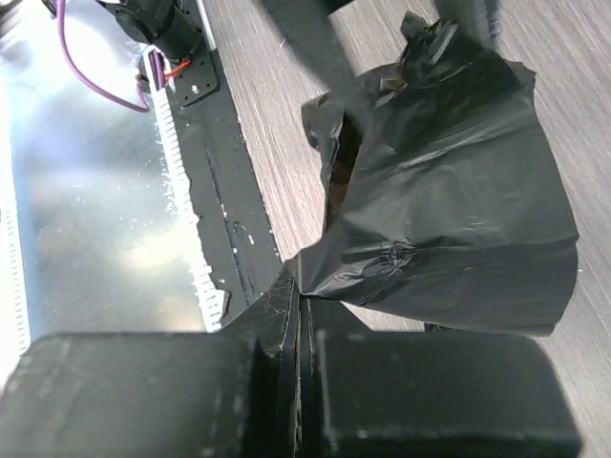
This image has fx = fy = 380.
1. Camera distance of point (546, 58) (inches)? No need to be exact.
About 15 inches.
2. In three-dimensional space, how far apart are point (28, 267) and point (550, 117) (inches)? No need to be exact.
About 31 inches.
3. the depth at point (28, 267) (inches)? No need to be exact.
About 25 inches.
